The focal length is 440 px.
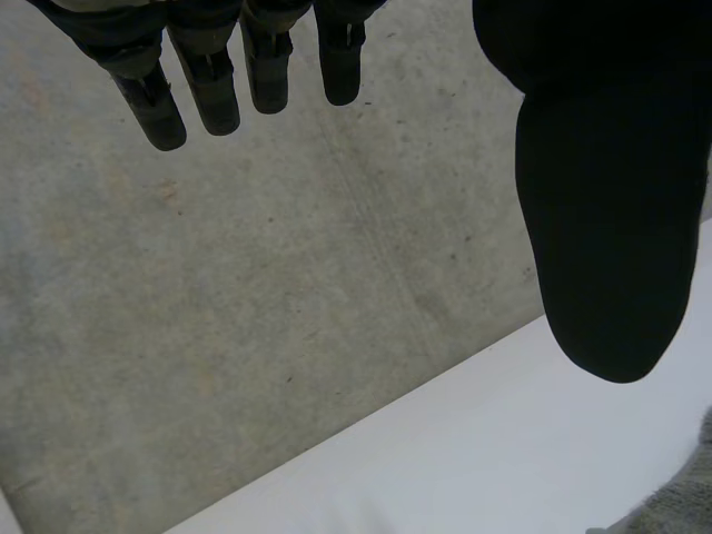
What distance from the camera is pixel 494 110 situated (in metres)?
0.72

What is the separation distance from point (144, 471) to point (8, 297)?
0.28m

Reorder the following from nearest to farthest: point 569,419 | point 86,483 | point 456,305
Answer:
point 569,419, point 86,483, point 456,305

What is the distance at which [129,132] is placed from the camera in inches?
23.15

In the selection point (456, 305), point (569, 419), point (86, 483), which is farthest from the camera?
point (456, 305)

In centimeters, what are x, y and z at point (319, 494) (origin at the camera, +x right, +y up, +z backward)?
(-4.2, -25.0, -48.5)

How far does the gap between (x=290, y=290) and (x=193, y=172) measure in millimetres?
212

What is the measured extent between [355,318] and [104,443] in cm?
36.6

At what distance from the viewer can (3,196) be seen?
1.801ft

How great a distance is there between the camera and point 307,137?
2.117 ft

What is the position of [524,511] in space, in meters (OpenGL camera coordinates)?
(0.126, -0.182, -0.326)

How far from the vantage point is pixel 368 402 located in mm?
637

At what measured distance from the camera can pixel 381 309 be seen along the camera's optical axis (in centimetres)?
65.2

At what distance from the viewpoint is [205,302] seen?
595 mm

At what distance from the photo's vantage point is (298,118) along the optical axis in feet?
2.11

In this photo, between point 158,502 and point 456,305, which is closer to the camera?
point 158,502

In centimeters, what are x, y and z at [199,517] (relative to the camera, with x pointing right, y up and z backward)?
(-20.2, -31.8, -55.6)

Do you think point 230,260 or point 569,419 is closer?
point 569,419

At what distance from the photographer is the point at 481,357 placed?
2.140 ft

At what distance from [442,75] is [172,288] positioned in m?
0.53

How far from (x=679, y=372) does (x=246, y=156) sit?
56.7 cm

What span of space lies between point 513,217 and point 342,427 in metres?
0.43
